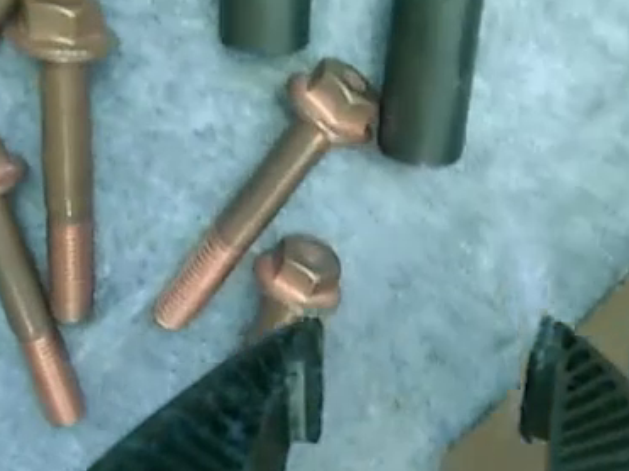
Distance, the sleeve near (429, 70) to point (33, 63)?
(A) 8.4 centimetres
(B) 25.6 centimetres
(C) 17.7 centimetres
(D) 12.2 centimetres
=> (A)
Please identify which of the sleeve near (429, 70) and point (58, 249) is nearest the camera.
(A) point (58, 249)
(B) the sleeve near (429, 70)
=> (B)
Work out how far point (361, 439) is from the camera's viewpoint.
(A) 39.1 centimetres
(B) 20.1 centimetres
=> (B)
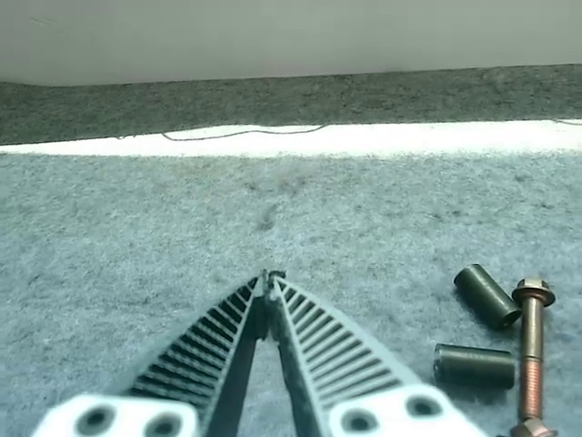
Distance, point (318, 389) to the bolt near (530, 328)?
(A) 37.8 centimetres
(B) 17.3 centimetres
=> (B)
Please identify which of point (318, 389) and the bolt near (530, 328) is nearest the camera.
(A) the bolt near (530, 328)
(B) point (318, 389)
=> (B)
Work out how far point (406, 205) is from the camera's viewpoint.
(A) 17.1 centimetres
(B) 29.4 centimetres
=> (B)
